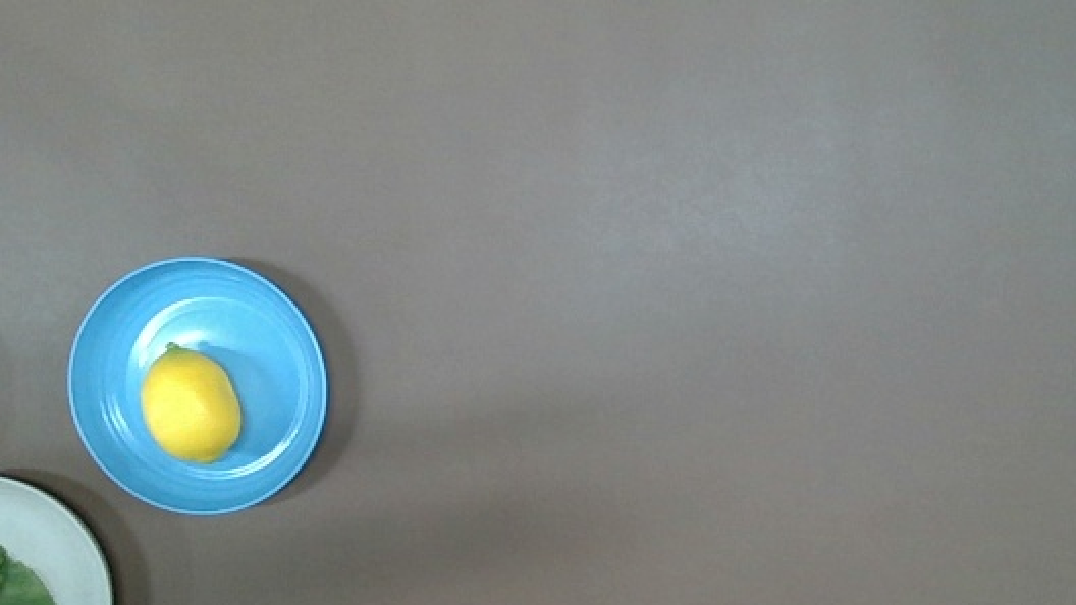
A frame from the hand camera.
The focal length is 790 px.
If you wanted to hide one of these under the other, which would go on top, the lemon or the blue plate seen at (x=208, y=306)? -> the blue plate
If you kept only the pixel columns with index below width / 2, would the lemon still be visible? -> yes
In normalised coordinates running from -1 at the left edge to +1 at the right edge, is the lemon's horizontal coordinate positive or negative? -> negative
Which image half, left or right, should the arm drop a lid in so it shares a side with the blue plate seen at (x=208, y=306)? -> left
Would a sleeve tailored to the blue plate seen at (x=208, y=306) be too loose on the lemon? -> yes
